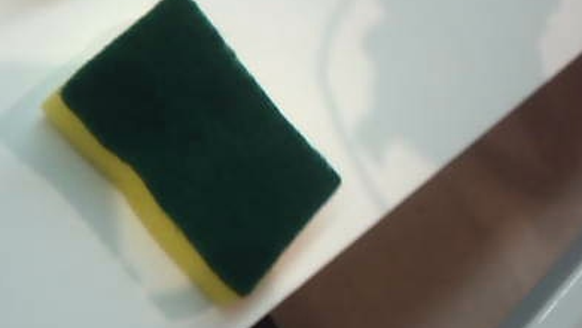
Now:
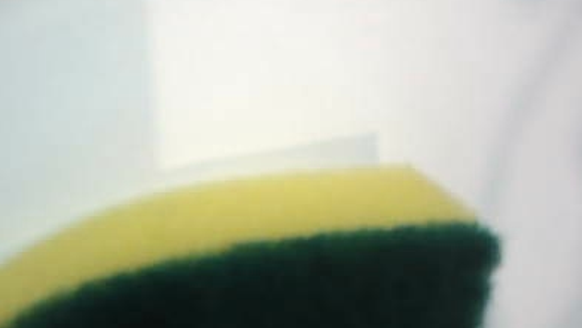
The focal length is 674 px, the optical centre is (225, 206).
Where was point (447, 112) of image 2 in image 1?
[279, 44]
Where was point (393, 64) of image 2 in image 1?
[254, 24]
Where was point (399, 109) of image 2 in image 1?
[258, 40]
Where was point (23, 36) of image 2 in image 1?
[123, 0]
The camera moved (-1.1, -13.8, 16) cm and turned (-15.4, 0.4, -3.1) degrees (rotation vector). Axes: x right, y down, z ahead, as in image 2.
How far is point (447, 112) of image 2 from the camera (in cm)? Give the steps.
Same point in image 1: (279, 44)
Lens distortion: small
Without the rotation = (279, 44) rotated by (15.4, -0.4, 3.1) degrees = (295, -162)
Parallax in y = -162 − 112 = -274 px
Pixels from centre = -162 − 206 = -368 px
Depth = (focal length × move down − pixels from centre × move ahead) ÷ parallax = (674 × (-13.8) − (-368) × 16) ÷ (-274) = (-9301.2 − (-5888)) ÷ (-274) = -3413.2 ÷ (-274) = 12.5 cm
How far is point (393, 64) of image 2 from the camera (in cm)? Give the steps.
Same point in image 1: (254, 24)
Lens distortion: small
Without the rotation = (254, 24) rotated by (15.4, -0.4, 3.1) degrees = (269, -189)
Parallax in y = -189 − 64 = -253 px
Pixels from centre = -189 − 206 = -395 px
Depth = (focal length × move down − pixels from centre × move ahead) ÷ parallax = (674 × (-13.8) − (-395) × 16) ÷ (-253) = (-9301.2 − (-6320)) ÷ (-253) = -2981.2 ÷ (-253) = 11.8 cm
